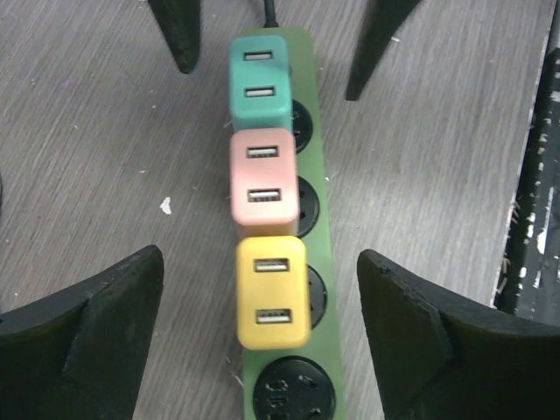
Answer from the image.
Question: Could you check if pixel (164, 72) is closer to the camera than 100 millimeters? Return a boolean.
Answer: false

Question: What's the straight distance from pixel (130, 313) over to pixel (132, 278)? Measure in mm. A rough figure will do. Digits only.
Answer: 10

Question: I'd like the distance from the camera to pixel (132, 278). Measure in mm. A rough figure will do. Digits only.
Answer: 115

Question: Depth of pixel (309, 21) from the viewer? Measure in mm. A rough figure will do. Digits only.
Answer: 258

